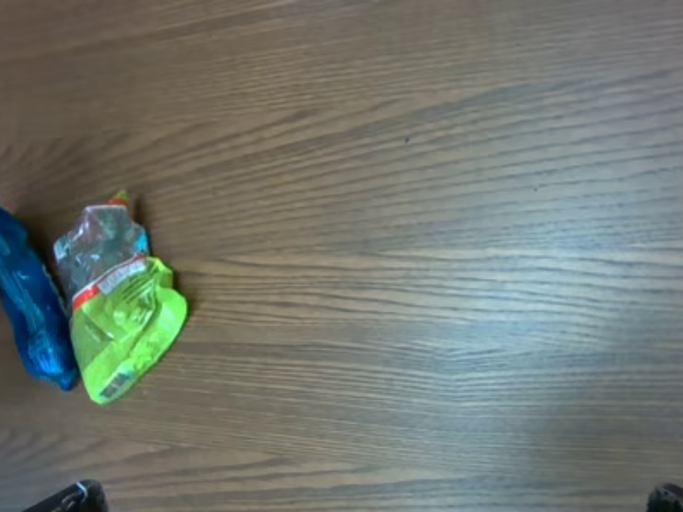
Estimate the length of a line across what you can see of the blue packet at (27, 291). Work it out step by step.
Real size ≈ 4.5 cm
Endpoints: (2, 301), (52, 283)
Apparent size = √((52 − 2)² + (301 − 283)²) = 53 px
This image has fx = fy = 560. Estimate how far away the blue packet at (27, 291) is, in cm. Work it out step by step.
Depth = focal length × real size / apparent size = 560 × 4.5 / 53 = 47.5 cm
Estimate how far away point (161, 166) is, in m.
0.503
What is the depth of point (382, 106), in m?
0.440
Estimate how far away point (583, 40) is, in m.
0.395
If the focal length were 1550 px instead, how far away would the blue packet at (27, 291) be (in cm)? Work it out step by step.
Depth = focal length × real size / apparent size = 1550 × 4.5 / 53 = 131.6 cm
